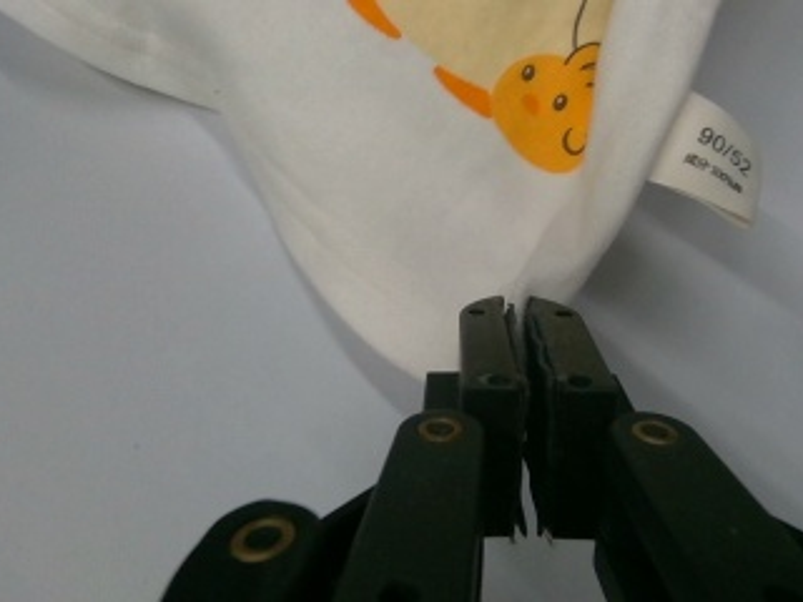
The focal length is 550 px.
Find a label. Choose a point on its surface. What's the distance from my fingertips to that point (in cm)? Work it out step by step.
Where the fingertips would meet: pixel (504, 332), depth ≈ 11.2 cm
Label: pixel (718, 169), depth ≈ 10.2 cm
Ahead = object depth - fingertip depth = 10.2 - 11.2 = -1.0 cm
Right of the fingertips ≈ 4.0 cm
Down from the fingertips ≈ -3.1 cm
Distance = √(ahead² + right² + down²) = √((-1.0)² + 4.0² + (-3.1)²) = 5.2 cm
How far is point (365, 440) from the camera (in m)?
0.13
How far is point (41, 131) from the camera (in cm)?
18.1
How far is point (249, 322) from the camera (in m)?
0.14
